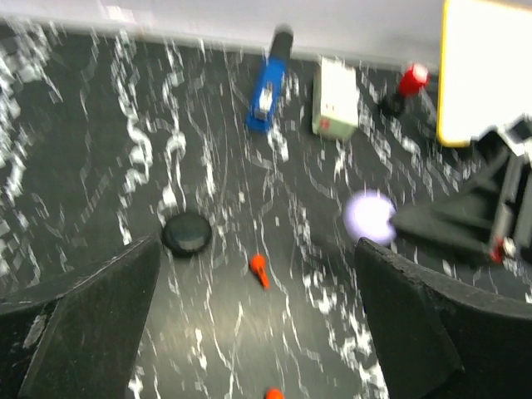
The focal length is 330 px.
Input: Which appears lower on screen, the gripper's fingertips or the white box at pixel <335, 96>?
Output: The gripper's fingertips
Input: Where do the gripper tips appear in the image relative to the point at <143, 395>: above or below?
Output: Above
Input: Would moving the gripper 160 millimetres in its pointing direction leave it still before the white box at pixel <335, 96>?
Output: Yes
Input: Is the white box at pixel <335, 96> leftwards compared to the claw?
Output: No
